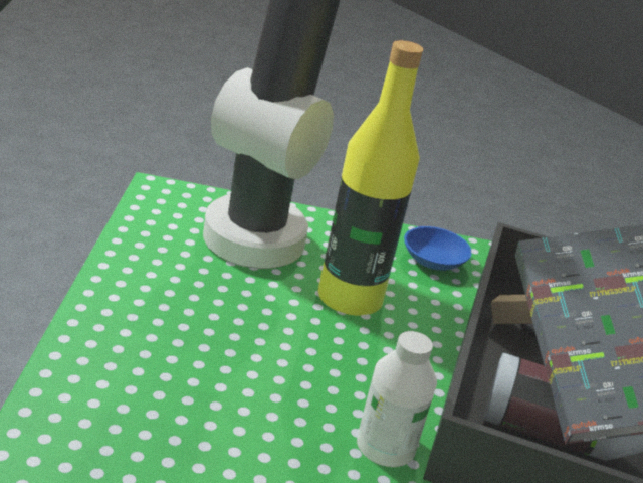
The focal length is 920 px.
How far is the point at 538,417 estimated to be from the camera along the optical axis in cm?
86.3

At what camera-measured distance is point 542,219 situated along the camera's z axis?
276.6cm

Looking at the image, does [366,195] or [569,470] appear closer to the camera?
[569,470]

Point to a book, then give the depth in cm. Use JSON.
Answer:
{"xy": [615, 334], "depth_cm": 86.2}

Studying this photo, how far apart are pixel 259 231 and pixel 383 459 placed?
0.34m

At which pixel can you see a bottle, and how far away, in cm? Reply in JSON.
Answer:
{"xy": [374, 194], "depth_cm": 94.8}

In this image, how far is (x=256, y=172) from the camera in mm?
1033

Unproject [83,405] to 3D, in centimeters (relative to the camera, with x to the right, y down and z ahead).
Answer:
(-21.6, 14.8, 83.6)

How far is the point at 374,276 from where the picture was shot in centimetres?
100.3

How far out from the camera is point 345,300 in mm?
1018

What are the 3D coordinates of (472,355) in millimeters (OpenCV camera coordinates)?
(163, 123, 997)

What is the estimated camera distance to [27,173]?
2.48 metres

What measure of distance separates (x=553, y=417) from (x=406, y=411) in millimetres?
154

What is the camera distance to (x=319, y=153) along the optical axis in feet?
3.46

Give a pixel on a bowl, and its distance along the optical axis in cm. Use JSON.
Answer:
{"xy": [437, 248], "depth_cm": 117.5}

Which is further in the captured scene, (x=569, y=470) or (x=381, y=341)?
(x=381, y=341)

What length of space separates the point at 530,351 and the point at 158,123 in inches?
80.80

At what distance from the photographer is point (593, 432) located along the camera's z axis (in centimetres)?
82.6

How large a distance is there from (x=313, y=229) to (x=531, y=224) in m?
1.68
